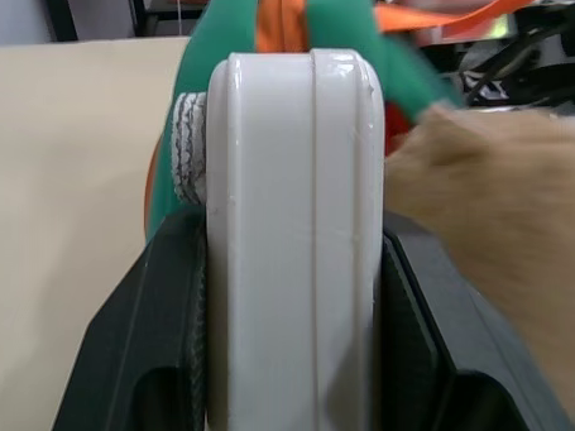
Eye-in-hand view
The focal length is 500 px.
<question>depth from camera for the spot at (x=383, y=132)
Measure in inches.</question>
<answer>3.1</answer>
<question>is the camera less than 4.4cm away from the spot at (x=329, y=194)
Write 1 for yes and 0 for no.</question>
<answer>0</answer>
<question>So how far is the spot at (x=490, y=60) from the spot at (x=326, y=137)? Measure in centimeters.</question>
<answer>26.2</answer>
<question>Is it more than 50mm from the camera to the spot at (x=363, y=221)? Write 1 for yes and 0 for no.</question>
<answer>1</answer>
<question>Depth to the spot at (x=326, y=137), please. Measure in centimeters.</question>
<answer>7.5</answer>
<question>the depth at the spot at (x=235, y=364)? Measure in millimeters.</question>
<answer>72</answer>
